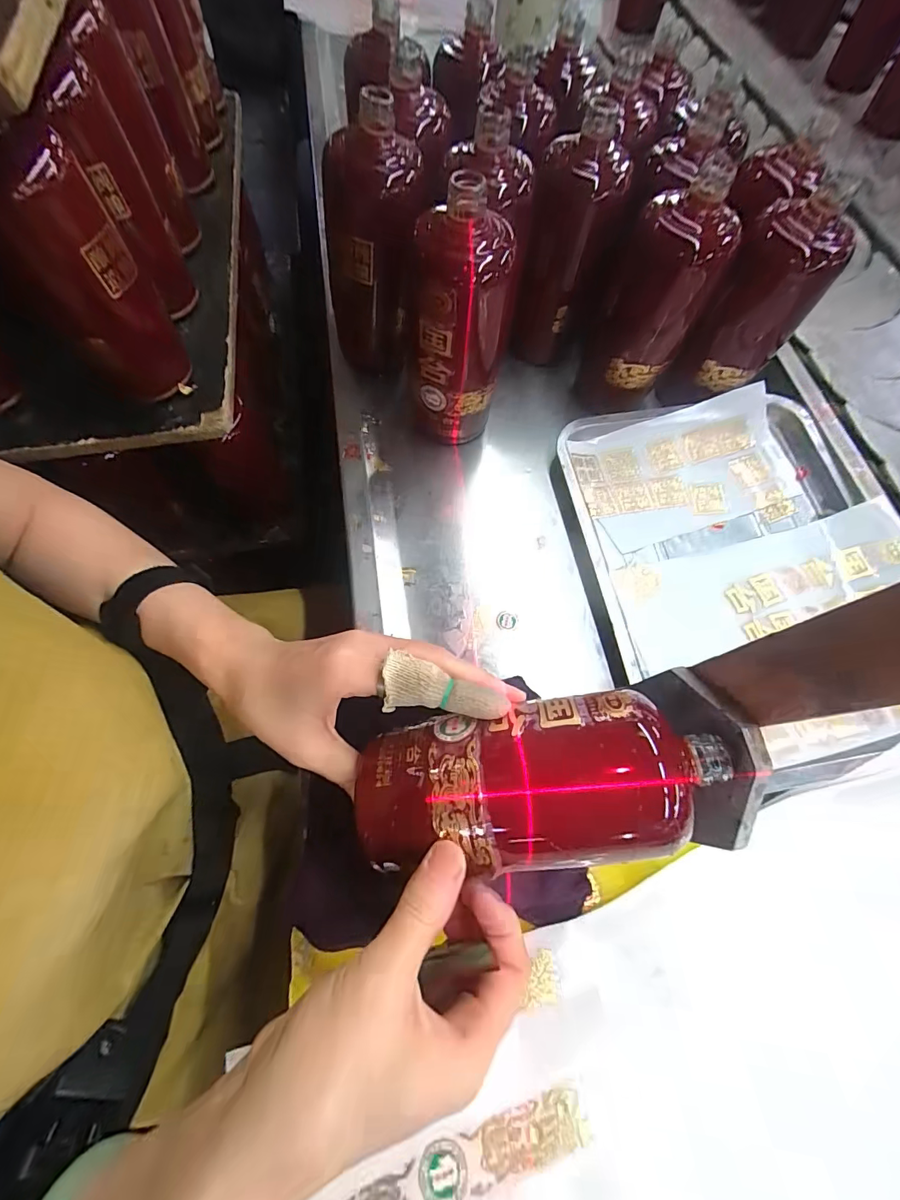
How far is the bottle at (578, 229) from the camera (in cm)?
40.5
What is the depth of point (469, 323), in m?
0.32
